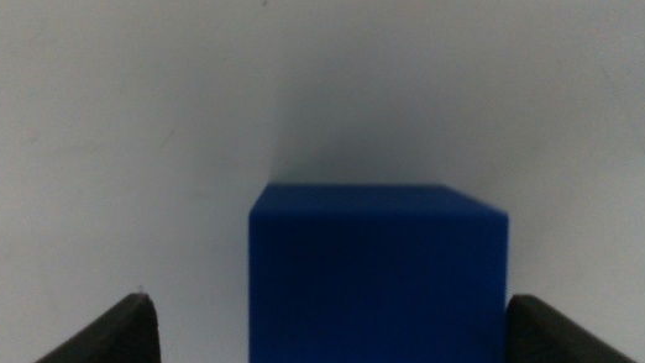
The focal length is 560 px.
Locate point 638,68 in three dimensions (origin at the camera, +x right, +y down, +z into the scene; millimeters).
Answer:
(88, -31, 162)

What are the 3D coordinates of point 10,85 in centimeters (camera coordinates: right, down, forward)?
(-8.7, -2.7, 15.2)

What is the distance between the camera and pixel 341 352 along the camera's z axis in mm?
109

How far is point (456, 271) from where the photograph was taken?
110 mm

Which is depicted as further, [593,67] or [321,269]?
[593,67]

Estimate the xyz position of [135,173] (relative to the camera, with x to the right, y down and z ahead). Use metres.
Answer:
(-0.053, -0.002, 0.155)

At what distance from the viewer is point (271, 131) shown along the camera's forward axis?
0.515 ft

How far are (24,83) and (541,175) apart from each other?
0.147 meters

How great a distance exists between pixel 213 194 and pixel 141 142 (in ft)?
0.081

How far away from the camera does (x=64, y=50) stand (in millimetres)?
153

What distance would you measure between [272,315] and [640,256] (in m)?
0.116

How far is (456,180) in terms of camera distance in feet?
0.528

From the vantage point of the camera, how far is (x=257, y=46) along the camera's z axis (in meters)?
0.156

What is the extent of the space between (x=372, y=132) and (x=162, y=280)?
0.073m

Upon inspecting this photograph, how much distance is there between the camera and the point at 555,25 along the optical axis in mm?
160

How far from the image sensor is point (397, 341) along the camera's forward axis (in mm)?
110

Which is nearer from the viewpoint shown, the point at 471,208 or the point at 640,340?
the point at 471,208

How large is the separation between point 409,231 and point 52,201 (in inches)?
4.09

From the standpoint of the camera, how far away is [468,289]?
110 millimetres

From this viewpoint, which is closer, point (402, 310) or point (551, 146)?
point (402, 310)

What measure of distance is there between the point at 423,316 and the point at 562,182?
0.076m
